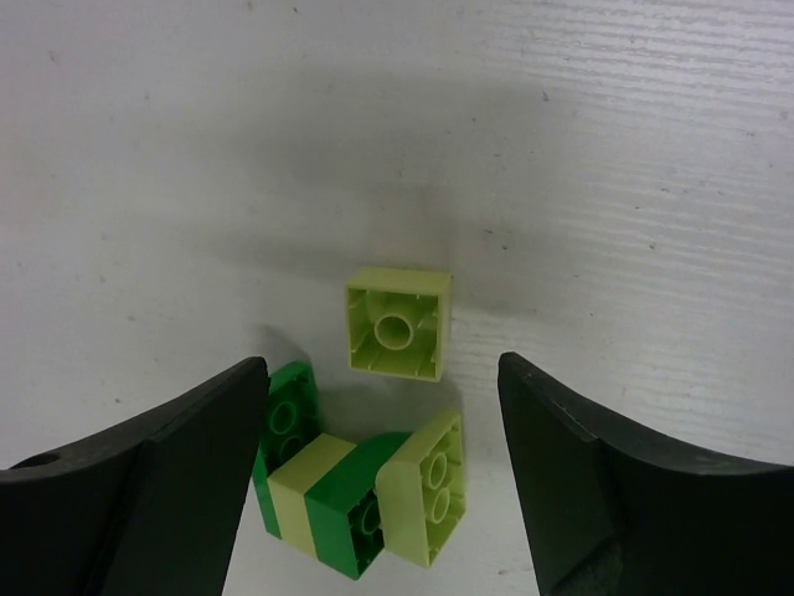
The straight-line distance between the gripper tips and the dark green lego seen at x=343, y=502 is 5 centimeters.
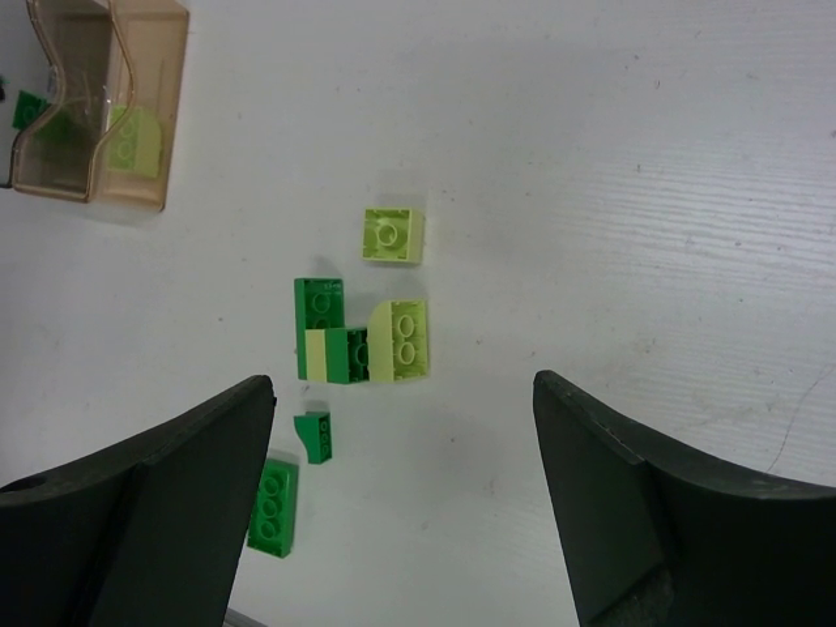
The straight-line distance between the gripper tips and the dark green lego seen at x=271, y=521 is 26 centimeters.
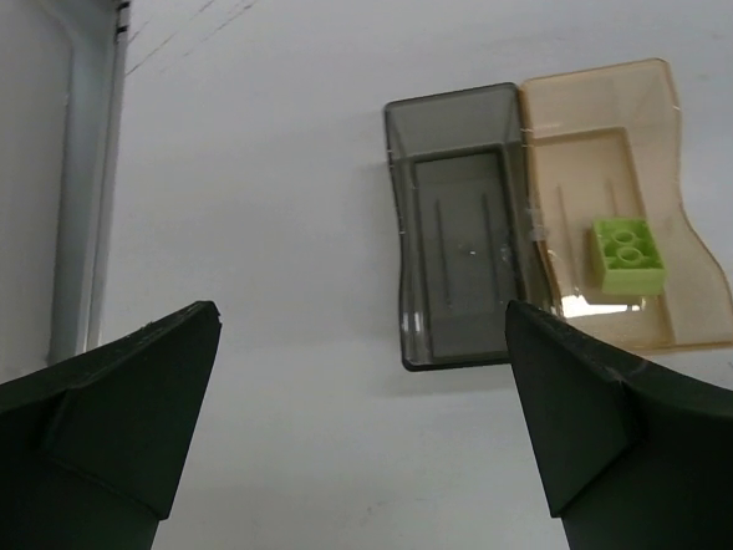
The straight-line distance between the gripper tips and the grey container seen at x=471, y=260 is 19 centimeters.
